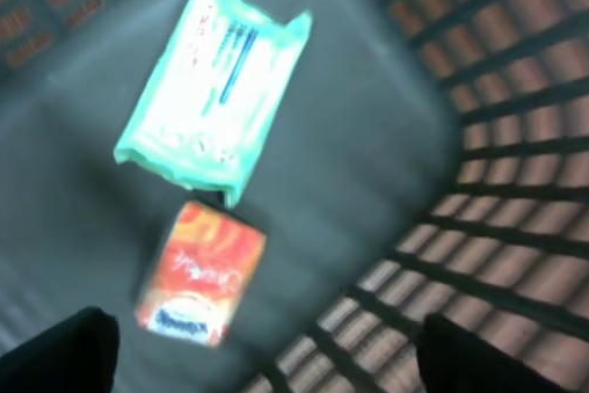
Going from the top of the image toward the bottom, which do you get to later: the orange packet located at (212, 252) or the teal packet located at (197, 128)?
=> The orange packet.
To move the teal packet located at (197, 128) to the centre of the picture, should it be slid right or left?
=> Right.
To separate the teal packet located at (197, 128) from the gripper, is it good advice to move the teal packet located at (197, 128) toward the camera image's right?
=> No.
